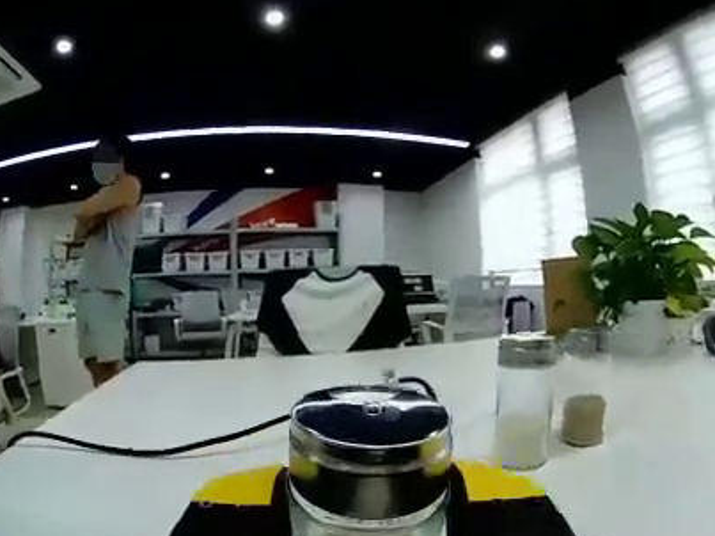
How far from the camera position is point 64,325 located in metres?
2.376

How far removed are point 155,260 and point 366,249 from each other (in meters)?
3.017

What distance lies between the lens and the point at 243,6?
2164 millimetres

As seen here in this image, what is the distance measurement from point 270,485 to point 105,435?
0.420 m

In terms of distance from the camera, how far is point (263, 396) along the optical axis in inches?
22.87

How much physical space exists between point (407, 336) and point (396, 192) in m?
4.971

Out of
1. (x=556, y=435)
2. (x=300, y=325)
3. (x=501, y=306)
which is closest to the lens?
(x=556, y=435)

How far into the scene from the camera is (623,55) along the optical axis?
6.696ft

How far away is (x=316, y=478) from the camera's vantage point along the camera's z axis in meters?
0.083

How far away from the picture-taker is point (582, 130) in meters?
2.639

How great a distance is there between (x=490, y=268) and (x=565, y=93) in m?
2.211

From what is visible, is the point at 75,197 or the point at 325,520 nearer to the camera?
the point at 325,520

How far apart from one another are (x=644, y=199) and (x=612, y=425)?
257.1 cm

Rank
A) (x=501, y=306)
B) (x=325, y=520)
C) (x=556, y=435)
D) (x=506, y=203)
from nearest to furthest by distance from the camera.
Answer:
(x=325, y=520), (x=556, y=435), (x=501, y=306), (x=506, y=203)

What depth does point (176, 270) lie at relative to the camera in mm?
4753

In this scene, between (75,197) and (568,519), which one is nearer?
(568,519)

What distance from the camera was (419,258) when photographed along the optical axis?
5696 millimetres

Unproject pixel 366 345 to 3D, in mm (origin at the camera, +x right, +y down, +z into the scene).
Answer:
(26, 229, 1093)

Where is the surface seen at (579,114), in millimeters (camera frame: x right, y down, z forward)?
(1908, -1395, 2647)

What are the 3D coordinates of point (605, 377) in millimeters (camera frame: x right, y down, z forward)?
(258, 108, 312)

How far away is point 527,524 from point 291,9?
3.055m

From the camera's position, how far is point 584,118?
2.589m
